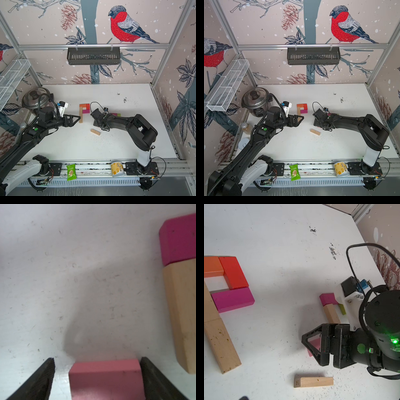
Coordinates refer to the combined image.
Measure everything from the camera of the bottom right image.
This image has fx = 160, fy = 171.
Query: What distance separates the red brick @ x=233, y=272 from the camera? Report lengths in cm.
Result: 27.9 cm
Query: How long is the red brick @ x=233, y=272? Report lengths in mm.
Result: 61 mm
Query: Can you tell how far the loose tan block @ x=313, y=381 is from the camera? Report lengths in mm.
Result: 287 mm
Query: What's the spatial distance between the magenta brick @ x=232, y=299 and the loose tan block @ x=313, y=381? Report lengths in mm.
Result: 196 mm
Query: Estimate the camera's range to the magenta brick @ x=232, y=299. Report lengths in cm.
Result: 26.1 cm
